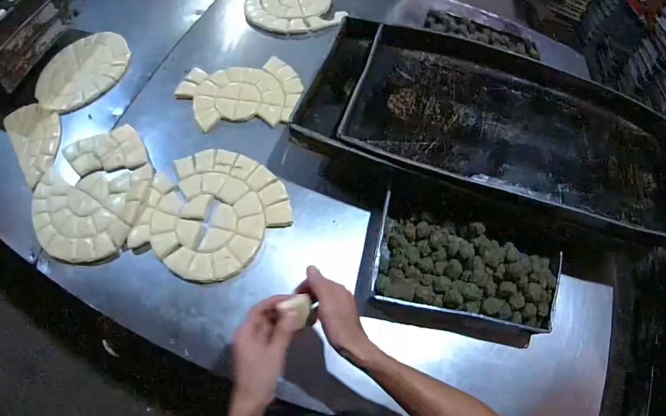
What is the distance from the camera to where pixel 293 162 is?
0.733 m

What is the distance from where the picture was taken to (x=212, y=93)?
0.784m

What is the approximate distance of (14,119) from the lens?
2.404ft

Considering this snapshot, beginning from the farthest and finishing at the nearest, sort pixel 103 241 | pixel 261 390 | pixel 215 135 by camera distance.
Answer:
1. pixel 215 135
2. pixel 103 241
3. pixel 261 390

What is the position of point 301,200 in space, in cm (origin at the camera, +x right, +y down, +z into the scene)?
(-5.9, -1.4, 70.2)

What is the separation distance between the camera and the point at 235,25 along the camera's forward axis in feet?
3.016

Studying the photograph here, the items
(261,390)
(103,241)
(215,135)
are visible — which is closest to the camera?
(261,390)

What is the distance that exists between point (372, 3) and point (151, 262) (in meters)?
0.941

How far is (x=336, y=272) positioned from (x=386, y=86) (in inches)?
15.60

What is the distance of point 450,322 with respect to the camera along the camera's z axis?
1.910 feet

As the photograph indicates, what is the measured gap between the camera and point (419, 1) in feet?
3.393

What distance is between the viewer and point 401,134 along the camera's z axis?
0.689 metres

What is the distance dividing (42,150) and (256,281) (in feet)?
2.073

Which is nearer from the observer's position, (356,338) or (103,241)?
(356,338)

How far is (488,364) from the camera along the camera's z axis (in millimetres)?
577

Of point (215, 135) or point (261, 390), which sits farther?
point (215, 135)

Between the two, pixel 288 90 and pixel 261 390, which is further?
pixel 288 90

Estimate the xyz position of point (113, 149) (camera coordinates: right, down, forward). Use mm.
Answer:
(-485, -122, 711)

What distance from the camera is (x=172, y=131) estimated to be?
2.456 feet

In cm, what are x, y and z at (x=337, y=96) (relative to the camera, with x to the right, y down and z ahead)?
(0.8, -21.2, 69.1)

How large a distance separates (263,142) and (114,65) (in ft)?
1.759

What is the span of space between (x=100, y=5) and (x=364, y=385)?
139.3 cm

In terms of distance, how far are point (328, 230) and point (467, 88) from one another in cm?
43.6
